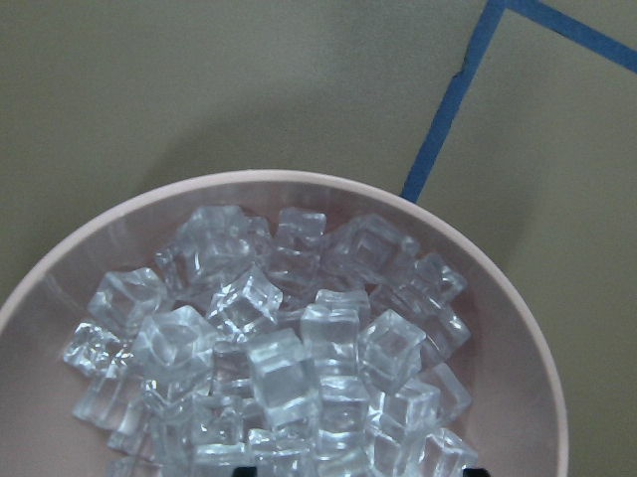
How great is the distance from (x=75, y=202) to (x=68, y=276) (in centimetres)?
9.4

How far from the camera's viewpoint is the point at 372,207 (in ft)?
0.522

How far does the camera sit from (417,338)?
184mm

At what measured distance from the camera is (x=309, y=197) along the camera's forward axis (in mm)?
170

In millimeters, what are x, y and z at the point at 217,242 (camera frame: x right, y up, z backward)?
(-39, -2, -174)

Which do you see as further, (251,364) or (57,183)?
(57,183)

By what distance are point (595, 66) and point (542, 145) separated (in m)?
0.049

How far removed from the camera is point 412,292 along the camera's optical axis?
7.18 inches

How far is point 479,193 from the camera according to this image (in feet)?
0.804

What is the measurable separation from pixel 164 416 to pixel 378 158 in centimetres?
15.9

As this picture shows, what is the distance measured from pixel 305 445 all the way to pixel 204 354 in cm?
5.5

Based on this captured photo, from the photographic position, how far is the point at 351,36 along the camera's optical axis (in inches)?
9.16

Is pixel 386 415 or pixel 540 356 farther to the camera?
pixel 386 415

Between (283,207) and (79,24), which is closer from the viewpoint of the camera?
(283,207)

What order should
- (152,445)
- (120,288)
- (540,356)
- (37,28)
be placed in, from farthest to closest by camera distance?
1. (37,28)
2. (152,445)
3. (120,288)
4. (540,356)

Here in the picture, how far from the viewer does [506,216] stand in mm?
247

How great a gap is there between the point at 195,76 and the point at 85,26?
0.190ft

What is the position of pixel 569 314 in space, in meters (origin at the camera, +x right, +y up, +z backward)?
(0.139, -0.043, -0.256)

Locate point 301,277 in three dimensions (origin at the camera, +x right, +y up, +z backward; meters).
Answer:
(-0.008, -0.018, -0.198)

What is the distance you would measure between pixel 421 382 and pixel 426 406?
1.1 centimetres

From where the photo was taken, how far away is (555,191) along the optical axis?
24.7 cm

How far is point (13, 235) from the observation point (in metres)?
0.235

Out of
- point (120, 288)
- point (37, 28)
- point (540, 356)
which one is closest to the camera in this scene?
point (540, 356)
